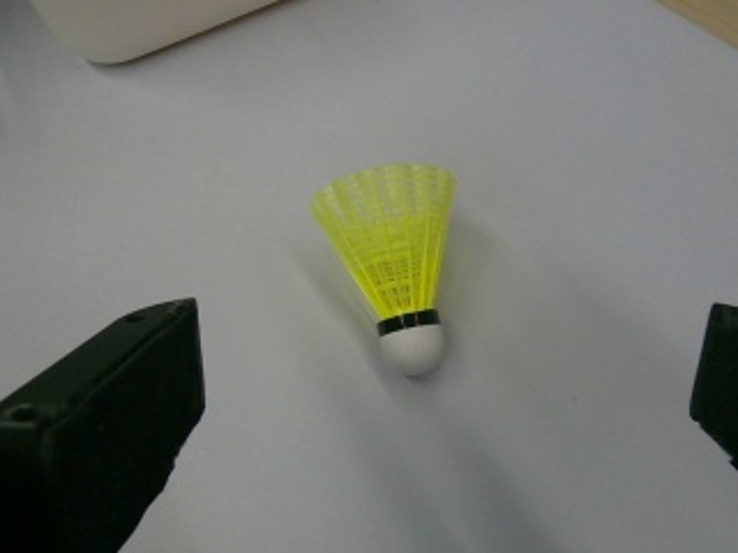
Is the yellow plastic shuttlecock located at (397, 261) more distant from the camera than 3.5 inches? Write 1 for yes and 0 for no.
1
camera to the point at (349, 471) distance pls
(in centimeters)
It's about 19.6 centimeters away.
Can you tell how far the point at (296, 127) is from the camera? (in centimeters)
The camera is 29.1 centimeters from the point at (296, 127).
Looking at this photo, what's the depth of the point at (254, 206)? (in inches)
Roughly 10.4 inches from the viewpoint.
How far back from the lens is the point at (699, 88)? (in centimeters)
I'd say 28.9 centimeters.
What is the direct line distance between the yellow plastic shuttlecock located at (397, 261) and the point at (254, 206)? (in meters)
My estimate is 0.100 meters.
